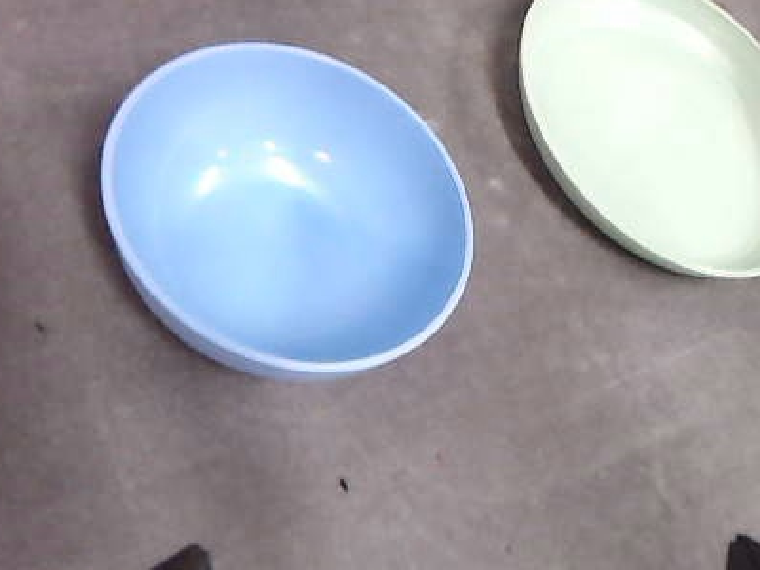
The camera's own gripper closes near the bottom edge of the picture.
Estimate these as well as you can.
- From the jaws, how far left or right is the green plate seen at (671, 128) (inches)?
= 4.5 right
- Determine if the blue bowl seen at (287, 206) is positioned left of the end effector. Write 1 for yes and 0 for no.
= 1
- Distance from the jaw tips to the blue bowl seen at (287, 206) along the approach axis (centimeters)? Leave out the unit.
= 25.8
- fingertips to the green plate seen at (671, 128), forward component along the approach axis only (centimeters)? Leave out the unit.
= 41.4
